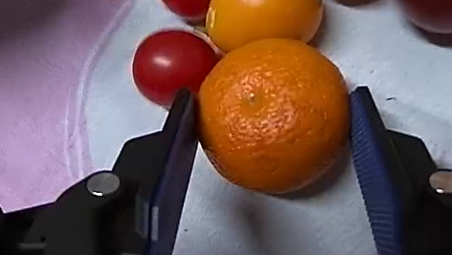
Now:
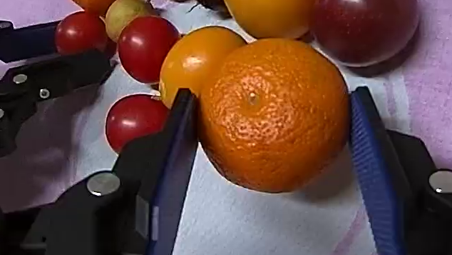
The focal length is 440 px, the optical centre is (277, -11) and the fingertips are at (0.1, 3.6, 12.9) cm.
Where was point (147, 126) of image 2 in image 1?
[185, 69]
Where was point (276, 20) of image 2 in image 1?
out of view
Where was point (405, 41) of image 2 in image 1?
out of view
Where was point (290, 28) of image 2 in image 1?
out of view
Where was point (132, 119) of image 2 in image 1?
[167, 57]
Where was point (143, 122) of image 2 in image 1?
[181, 62]
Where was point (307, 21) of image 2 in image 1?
out of view
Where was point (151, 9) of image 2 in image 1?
out of view
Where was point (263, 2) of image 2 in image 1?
out of view
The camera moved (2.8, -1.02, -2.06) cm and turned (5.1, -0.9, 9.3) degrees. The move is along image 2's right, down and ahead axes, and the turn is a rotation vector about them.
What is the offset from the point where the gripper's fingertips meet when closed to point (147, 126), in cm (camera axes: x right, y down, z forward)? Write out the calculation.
Same point in image 1: (185, 69)
Lens distortion: too large to triangulate
Depth by eye ≈ 15.7 cm
Right of the camera ≈ -5.0 cm
Down from the camera ≈ 5.2 cm
Offset = (right, down, depth) − fingertips = (-5.0, 5.2, 15.7) − (0.1, 3.6, 12.9) = (-5.1, 1.6, 2.8) cm
If I closed now, would that point be between the fingertips? no
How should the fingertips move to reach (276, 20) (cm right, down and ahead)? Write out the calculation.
Same point in image 1: out of view, so can't triangulate
Depth by eye ≈ 16.6 cm
Right of the camera = (x − centre x) × depth ÷ focal length = (276 − 277) × 16.6 ÷ 440 = 0.0 cm
Down from the camera = (y − centre y) × depth ÷ focal length = (20 − (-11)) × 16.6 ÷ 440 = 1.2 cm
Offset = (right, down, depth) − fingertips = (0.0, 1.2, 16.6) − (0.1, 3.6, 12.9) = (-0.1, -2.4, 3.7) cm
If I closed now, would that point be between the fingertips? no
